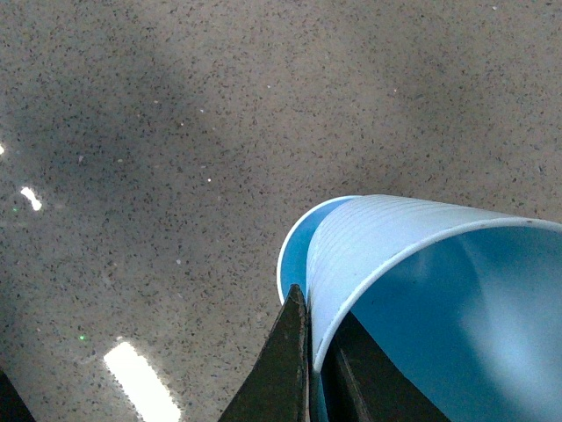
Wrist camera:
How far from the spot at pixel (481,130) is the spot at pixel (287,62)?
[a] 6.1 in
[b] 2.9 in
a
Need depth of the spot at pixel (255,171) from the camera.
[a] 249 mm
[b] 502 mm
a
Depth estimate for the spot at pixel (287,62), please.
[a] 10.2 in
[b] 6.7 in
a
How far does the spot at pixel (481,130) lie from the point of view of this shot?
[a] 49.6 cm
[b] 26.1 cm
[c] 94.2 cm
b
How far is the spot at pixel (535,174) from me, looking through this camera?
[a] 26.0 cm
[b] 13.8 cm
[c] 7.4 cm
a
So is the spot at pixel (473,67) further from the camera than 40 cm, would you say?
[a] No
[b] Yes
a
